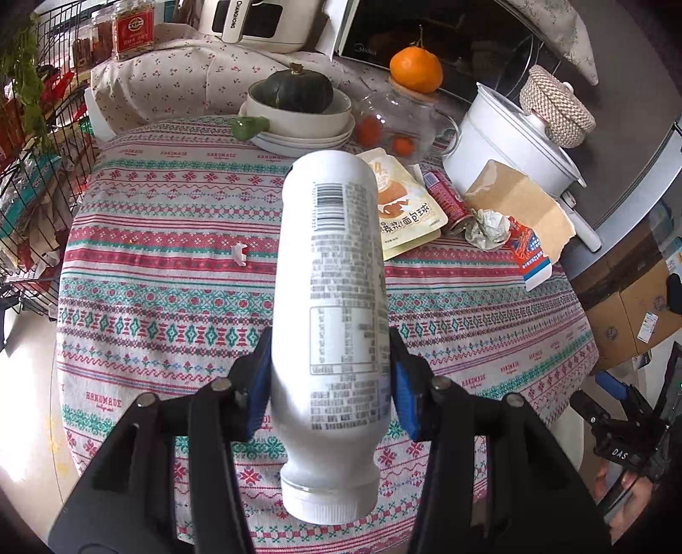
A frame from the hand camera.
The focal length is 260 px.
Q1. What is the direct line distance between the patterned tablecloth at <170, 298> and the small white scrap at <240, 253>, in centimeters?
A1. around 8.0cm

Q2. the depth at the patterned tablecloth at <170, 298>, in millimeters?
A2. around 197mm

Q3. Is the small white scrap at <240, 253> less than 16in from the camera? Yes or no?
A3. yes

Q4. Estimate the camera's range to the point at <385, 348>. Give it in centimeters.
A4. around 9.0cm

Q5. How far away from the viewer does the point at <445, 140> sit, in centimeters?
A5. around 49.9cm

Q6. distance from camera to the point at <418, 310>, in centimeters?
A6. around 26.2cm

